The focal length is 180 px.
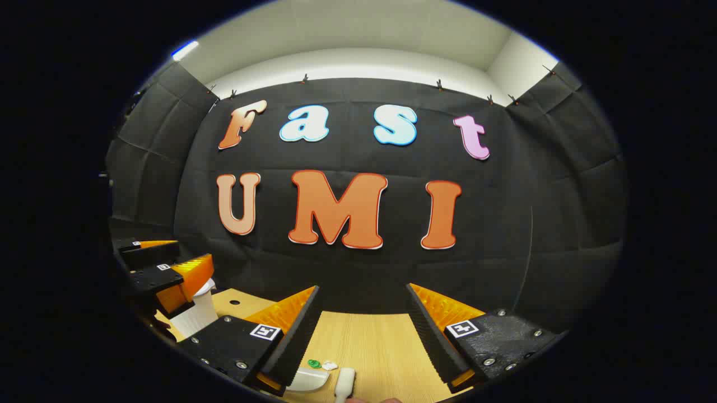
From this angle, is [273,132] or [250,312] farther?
[273,132]

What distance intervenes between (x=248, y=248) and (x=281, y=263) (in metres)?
0.173

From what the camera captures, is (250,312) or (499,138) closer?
(250,312)

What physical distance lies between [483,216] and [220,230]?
3.713ft

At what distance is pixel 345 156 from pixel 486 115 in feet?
2.666

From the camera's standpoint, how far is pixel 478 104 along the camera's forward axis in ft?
2.178

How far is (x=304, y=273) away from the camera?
60.8 centimetres

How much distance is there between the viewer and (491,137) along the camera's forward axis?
64.2 cm

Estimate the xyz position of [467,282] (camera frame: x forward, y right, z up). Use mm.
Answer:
(576, 442, -356)

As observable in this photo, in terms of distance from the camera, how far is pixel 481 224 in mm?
600

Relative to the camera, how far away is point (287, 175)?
62.6 cm

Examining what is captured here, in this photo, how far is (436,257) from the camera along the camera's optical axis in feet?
1.941

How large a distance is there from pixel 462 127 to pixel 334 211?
27.54 inches

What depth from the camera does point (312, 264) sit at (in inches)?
23.91

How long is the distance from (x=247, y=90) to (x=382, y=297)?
1349 millimetres

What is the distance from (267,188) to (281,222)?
0.162 meters

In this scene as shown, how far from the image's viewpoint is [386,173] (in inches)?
24.32

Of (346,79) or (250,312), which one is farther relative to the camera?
(346,79)

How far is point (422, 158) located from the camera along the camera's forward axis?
625mm

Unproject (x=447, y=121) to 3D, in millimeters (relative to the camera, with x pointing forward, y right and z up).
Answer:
(646, 393, 429)

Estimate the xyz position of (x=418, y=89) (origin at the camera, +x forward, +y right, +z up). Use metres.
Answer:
(0.664, 0.285, 0.647)
